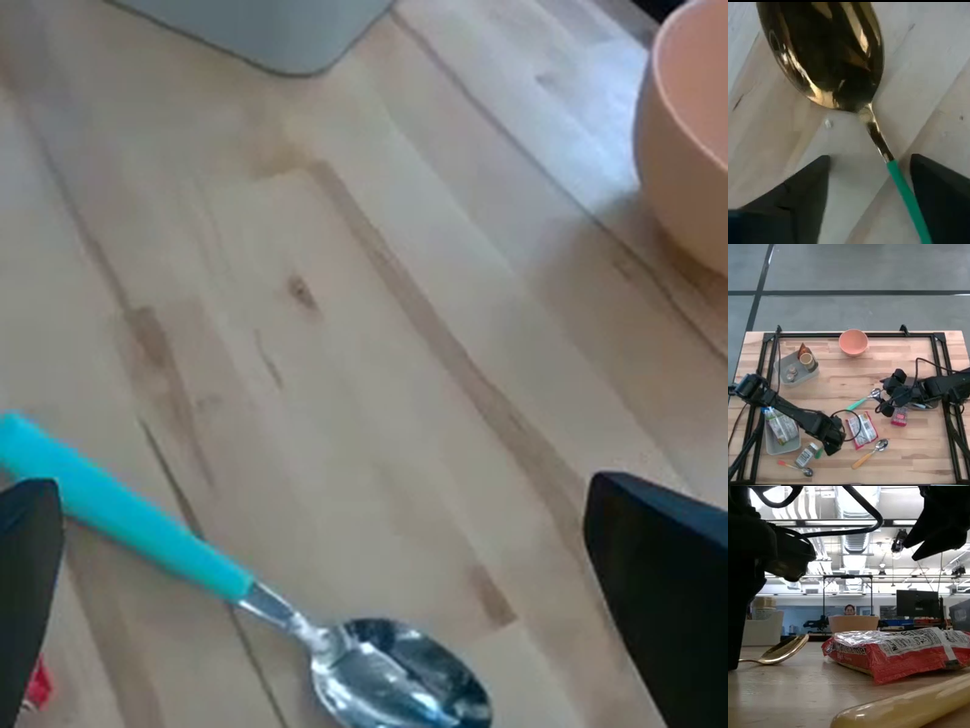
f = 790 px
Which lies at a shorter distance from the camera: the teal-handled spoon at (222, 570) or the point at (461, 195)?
The teal-handled spoon at (222, 570).
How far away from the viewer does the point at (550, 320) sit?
35.0 cm.
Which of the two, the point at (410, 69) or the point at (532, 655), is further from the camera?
The point at (410, 69).
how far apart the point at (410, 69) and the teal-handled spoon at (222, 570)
29.3 cm.
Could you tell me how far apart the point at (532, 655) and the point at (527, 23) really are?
35.1 cm.
